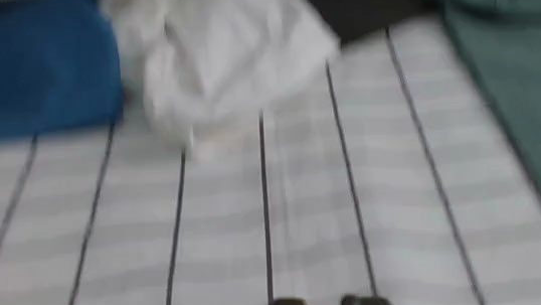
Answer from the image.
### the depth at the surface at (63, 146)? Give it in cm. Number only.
57.1

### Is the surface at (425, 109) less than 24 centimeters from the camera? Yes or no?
no

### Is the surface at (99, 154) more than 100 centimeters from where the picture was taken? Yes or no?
no

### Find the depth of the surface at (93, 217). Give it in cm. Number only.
49.8

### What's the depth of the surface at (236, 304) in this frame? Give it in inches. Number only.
16.4

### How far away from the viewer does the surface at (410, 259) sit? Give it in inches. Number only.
16.8

